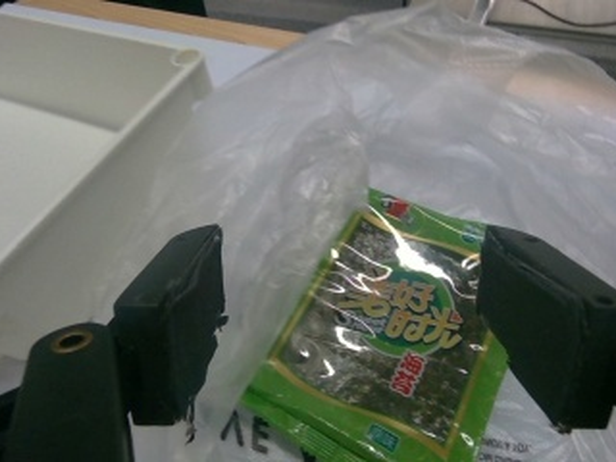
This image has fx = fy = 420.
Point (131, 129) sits 20.9 cm from the camera.
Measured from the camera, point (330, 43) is 22.4 cm away.
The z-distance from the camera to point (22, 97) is 36.4 cm.
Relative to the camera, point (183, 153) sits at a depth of 21.8 cm.
